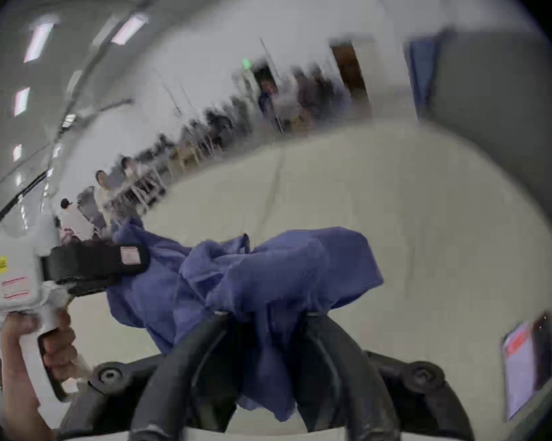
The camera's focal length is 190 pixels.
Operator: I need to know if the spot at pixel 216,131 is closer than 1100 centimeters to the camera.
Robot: Yep.
